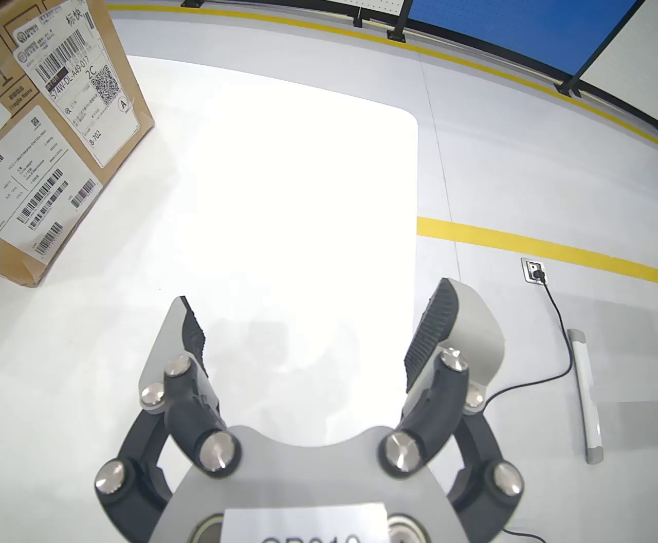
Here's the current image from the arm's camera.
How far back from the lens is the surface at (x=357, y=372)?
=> The camera is 221 millimeters from the surface at (x=357, y=372).
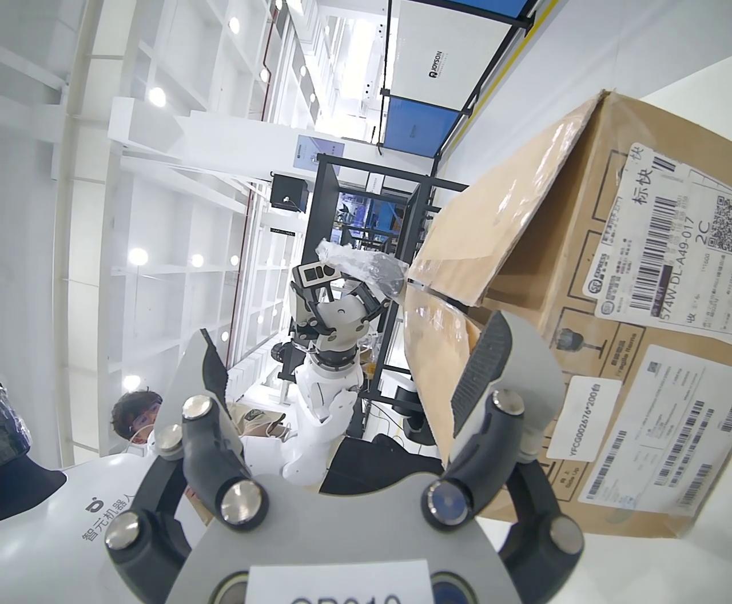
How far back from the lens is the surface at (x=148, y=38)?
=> The camera is 2948 millimeters from the surface at (x=148, y=38).
